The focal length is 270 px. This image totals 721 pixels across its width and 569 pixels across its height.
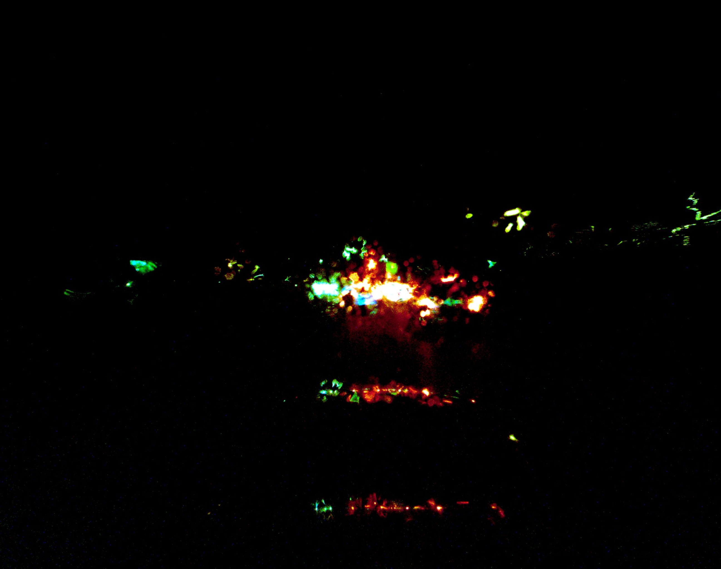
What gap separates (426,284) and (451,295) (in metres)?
0.80

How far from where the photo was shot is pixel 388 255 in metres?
61.7

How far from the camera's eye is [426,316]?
8.18 meters

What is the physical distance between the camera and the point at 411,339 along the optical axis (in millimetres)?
7374

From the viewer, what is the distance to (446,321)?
808 centimetres

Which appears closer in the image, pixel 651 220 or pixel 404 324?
pixel 404 324

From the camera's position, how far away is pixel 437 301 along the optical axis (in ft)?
26.8

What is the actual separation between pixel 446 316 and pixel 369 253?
5440 centimetres

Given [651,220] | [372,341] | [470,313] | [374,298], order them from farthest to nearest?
[651,220], [374,298], [470,313], [372,341]

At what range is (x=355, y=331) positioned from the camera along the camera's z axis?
858 centimetres

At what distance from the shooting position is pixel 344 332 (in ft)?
28.3

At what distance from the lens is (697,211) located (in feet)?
56.6

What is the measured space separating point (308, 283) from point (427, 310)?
4736 cm

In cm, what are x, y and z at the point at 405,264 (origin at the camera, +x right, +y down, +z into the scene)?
(911, -405, 6153)

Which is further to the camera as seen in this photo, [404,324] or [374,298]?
[374,298]

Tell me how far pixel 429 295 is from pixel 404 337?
1507mm

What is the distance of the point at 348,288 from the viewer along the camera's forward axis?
2761 cm

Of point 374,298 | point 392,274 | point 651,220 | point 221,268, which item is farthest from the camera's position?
point 392,274

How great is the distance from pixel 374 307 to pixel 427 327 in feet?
21.3

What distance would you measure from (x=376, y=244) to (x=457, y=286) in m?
54.2

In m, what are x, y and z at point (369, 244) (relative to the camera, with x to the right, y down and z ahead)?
(0.99, -8.61, 61.48)

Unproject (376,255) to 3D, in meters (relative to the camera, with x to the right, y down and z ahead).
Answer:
(2.48, -6.19, 61.90)

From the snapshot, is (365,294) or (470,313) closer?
(470,313)
